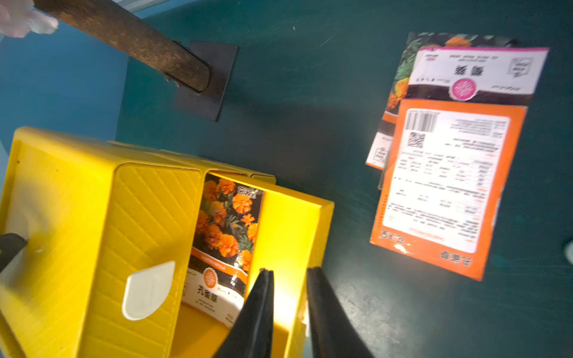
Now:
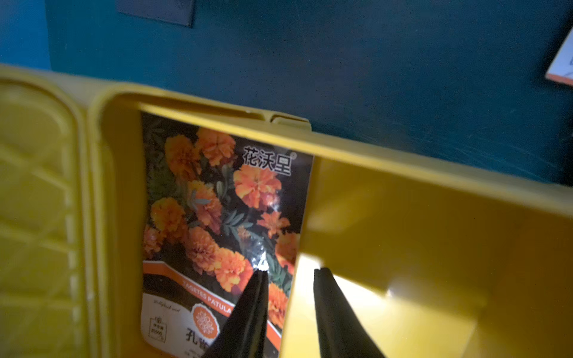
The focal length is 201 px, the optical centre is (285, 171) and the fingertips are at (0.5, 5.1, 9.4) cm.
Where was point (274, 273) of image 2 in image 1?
[246, 244]
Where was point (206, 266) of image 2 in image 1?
[215, 244]
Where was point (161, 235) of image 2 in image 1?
[195, 230]
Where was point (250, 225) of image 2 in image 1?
[237, 221]
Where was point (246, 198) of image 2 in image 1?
[237, 209]
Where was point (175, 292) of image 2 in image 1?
[194, 263]
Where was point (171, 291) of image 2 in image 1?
[192, 263]
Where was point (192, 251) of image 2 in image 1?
[208, 237]
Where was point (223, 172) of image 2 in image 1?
[228, 197]
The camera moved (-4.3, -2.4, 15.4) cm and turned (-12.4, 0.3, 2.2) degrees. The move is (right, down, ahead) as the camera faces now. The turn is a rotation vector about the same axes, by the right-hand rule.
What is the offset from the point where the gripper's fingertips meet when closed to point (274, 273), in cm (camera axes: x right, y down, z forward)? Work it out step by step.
Same point in image 1: (246, 244)
Lens distortion: small
Without the rotation = (246, 244) rotated by (12.4, -0.3, -2.2) degrees = (249, 199)
Parallax in y = 199 − 273 = -74 px
Pixels from centre = 199 − 171 = 28 px
Depth = (focal length × move down − pixels from centre × move ahead) ÷ parallax = (201 × (-2.4) − 28 × 15.4) ÷ (-74) = (-482.4 − 431.2) ÷ (-74) = -913.6 ÷ (-74) = 12.3 cm
Right of the camera ≈ -0.7 cm
Down from the camera ≈ 5.8 cm
Offset = (right, down, depth) − fingertips = (-0.7, 5.8, 12.3) − (0.5, 5.1, 9.4) = (-1.2, 0.7, 2.9) cm
If I closed now, would that point be between the fingertips? no
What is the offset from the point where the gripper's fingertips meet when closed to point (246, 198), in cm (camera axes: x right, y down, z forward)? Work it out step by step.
Same point in image 1: (237, 209)
Lens distortion: small, but non-square pixels can throw off triangulation
Depth by eye ≈ 10.9 cm
Right of the camera = (x − centre x) × depth ÷ focal length = (246 − 285) × 10.9 ÷ 201 = -2.1 cm
Down from the camera = (y − centre y) × depth ÷ focal length = (198 − 171) × 10.9 ÷ 201 = 1.5 cm
Offset = (right, down, depth) − fingertips = (-2.1, 1.5, 10.9) − (0.5, 5.1, 9.4) = (-2.6, -3.6, 1.5) cm
If I closed now, would that point be between the fingertips? no
